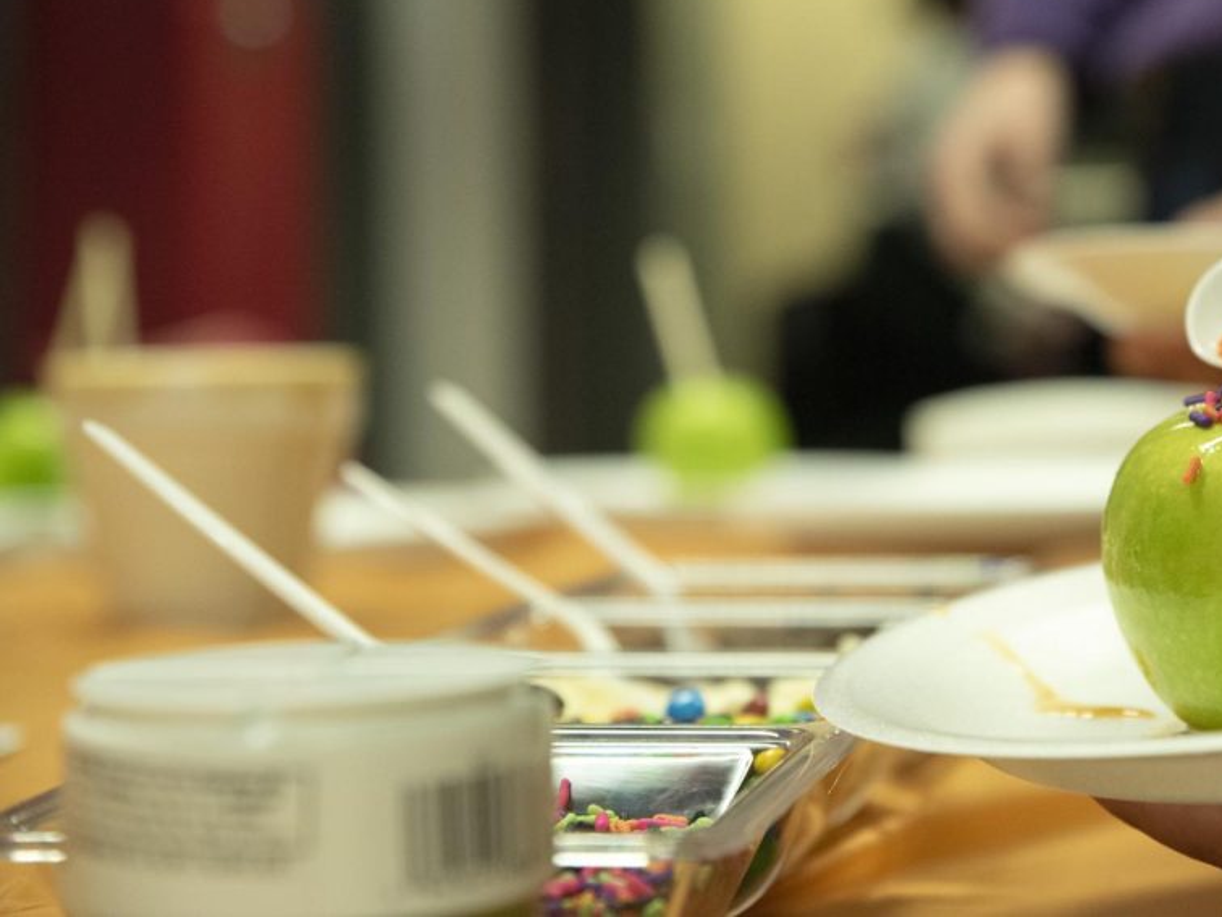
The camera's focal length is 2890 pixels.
Input: What size is the plastic container lid @ 299,676 along its longest edge? Measure in millimeters. A rough figure will do.
Output: 86 millimetres
Input: Depth estimate for the plastic container lid @ 299,676, please. Measure in millimeters. A rough figure will do.
Output: 545 millimetres
